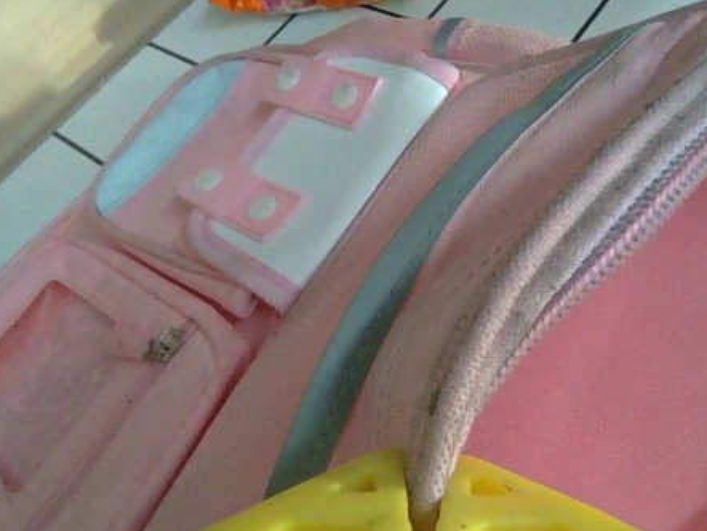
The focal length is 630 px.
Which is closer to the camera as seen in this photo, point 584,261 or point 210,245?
point 584,261

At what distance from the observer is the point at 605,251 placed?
8.5 centimetres

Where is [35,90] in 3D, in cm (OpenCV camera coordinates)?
(-23.9, -13.2, 49.1)

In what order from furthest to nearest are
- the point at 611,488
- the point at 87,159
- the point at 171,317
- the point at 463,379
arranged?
the point at 87,159 > the point at 171,317 > the point at 611,488 > the point at 463,379

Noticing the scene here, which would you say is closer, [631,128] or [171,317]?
[631,128]

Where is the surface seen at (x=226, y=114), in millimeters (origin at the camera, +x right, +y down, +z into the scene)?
(-58, -69, 294)

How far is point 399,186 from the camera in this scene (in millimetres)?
226

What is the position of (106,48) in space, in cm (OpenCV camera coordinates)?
(-19.6, -17.3, 51.5)

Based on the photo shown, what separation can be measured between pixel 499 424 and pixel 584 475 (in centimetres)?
2.7

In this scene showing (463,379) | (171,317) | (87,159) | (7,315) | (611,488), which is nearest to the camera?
(463,379)

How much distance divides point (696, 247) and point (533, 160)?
0.108 meters

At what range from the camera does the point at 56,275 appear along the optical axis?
0.928 feet

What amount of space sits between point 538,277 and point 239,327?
16.8 cm

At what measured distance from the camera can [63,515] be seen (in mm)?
224

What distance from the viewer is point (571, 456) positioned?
17.6 cm

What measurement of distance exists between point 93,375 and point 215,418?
2.54 inches

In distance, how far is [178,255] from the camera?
0.257 meters

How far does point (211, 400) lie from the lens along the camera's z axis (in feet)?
0.726

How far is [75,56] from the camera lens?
501 millimetres

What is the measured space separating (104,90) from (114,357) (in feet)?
0.996

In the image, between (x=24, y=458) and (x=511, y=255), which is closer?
(x=511, y=255)

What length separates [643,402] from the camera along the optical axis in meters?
0.181

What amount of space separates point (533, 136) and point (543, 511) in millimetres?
74
